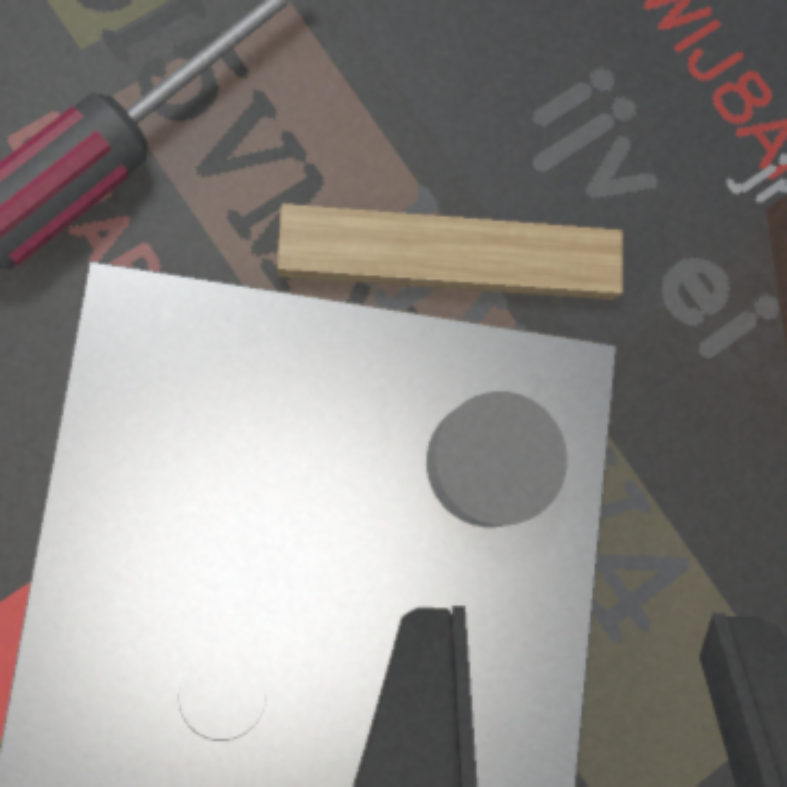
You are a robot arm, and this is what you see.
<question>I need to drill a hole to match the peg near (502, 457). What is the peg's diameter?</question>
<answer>1.4 in.</answer>
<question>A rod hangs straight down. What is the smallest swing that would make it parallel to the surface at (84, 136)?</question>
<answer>83°.</answer>
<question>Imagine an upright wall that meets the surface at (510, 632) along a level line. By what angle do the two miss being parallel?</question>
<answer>90°.</answer>
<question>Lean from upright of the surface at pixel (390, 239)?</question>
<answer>90°.</answer>
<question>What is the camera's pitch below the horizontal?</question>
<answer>78°.</answer>
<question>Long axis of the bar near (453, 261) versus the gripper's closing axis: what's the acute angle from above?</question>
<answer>0°.</answer>
